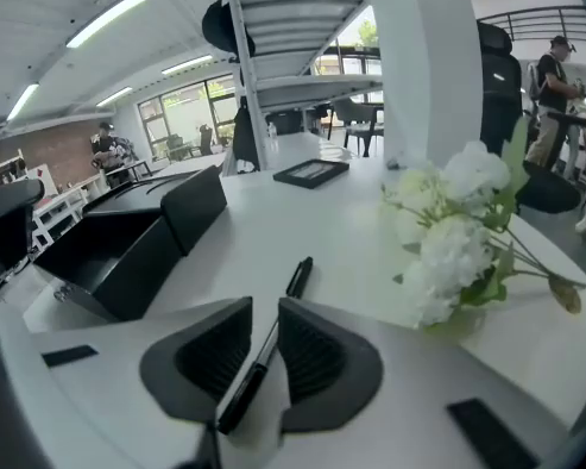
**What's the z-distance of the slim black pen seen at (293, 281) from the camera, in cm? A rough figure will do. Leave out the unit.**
16

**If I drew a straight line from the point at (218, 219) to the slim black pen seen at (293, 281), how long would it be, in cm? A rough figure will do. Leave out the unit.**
18

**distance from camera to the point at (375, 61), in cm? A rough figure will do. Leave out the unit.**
340

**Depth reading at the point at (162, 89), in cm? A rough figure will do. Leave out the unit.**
296

